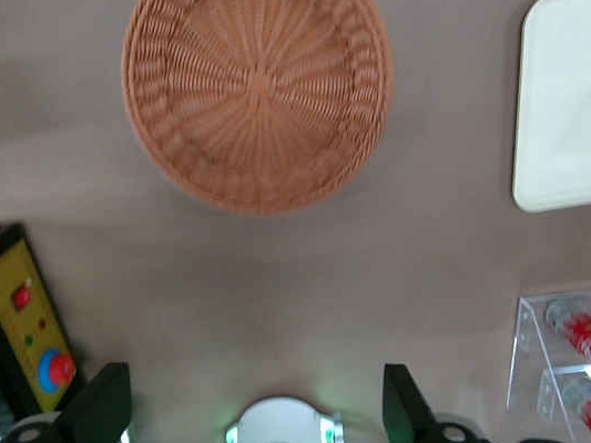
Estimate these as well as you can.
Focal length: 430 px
Question: What's the depth to the surface at [571, 163] in centimeters? Digits only.
Answer: 57.3

Question: Would you say the surface at [95, 32] is behind the surface at [245, 402], depth-wise, from the camera's view? Yes or no?
Answer: no

Question: Depth-wise, how much farther is the surface at [291, 71] than the surface at [394, 407] in centimeters? Digits only.
Answer: 37.5

Question: Guess how far the surface at [129, 172] is from the lens. (in centimeters) Digits only.
Answer: 55.7

Question: In this picture, how far from the camera is the surface at [238, 353] in centimeters? Digits only.
Answer: 67.8

Question: What is the Euclidean distance between the surface at [571, 163] and the surface at [129, 172] in centimeters? Digits only.
Answer: 58.3

